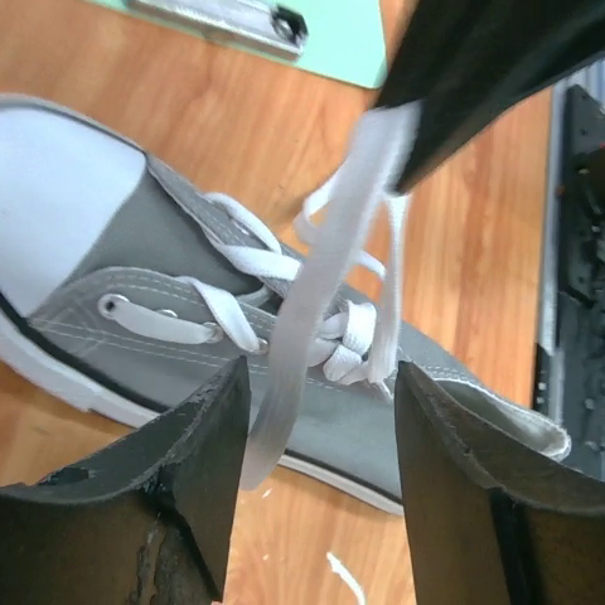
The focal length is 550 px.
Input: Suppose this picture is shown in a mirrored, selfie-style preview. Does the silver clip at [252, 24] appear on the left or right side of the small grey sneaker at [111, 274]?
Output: left
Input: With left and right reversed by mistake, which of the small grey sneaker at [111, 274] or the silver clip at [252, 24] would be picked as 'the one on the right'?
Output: the small grey sneaker
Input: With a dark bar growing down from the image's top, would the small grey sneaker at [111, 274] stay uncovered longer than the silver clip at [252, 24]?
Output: yes
